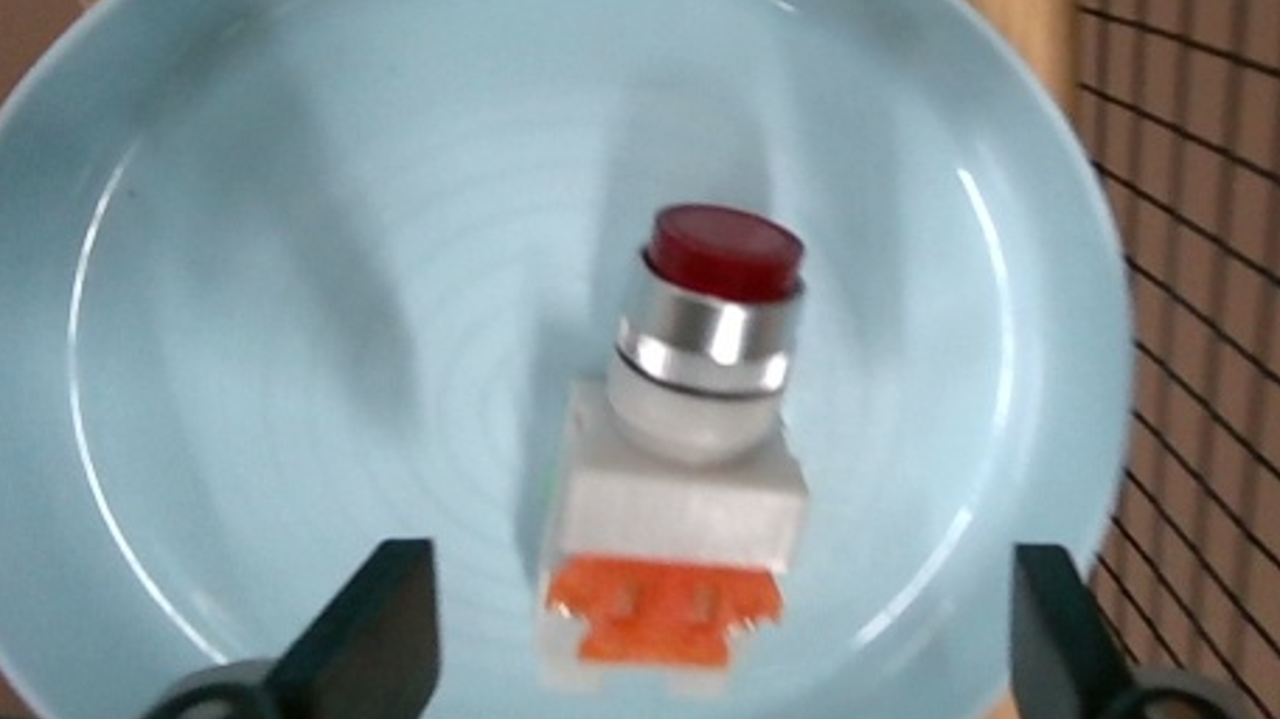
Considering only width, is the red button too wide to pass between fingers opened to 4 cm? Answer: No.
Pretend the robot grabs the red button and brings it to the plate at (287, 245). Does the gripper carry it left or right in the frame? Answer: left
